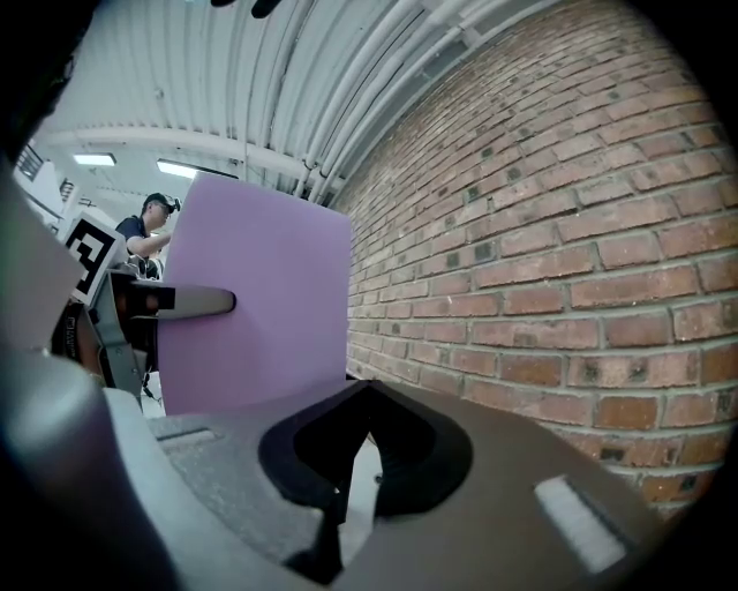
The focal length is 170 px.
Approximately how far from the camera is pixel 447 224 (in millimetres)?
447

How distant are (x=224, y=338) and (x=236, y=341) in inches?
0.58

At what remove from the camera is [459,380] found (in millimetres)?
328

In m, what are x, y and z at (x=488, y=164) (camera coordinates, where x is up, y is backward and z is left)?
(0.342, -0.349, -0.314)

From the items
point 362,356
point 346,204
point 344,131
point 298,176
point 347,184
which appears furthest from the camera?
point 298,176

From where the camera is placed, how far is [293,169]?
166.0cm

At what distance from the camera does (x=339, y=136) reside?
107.5 centimetres

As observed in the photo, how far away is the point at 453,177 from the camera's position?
0.449 metres

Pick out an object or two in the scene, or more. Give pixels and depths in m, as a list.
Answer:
- folder (254, 311): 0.184 m

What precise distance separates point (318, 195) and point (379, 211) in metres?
1.317

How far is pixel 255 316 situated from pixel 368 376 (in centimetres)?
52.4

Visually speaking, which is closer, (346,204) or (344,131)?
(344,131)

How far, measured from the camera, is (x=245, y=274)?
17.9 centimetres

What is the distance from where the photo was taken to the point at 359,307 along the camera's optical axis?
789 mm

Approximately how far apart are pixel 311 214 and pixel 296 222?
0.087 ft

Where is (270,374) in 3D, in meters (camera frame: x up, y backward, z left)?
(-0.101, -0.188, 0.124)

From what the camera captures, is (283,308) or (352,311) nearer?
(283,308)

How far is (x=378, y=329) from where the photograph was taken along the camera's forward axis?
2.041ft
